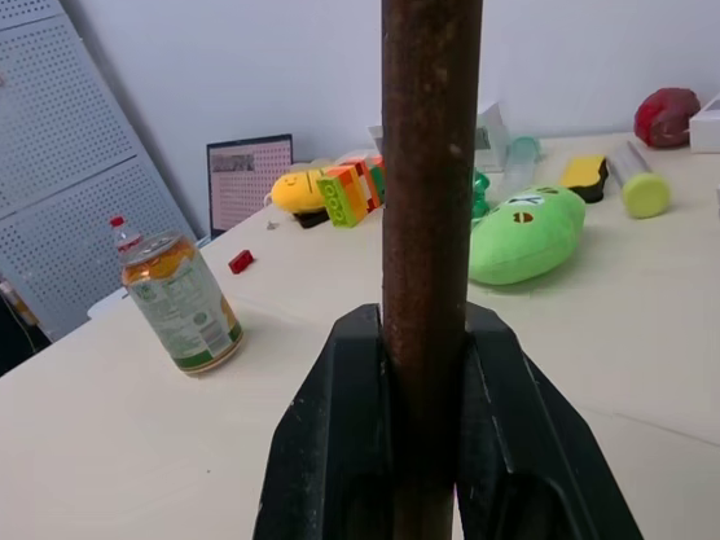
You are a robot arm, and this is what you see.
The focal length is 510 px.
Locate the green plush toy and estimate the distance from the camera (centimeters). Format: JSON
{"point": [528, 232], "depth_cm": 36}

From where this photo was taken, how far away is the surface at (545, 378)? I need it in centimeters. Roughly is fine. Format: JSON
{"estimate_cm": 7}

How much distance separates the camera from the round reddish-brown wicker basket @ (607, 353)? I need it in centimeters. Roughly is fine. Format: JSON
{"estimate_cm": null}

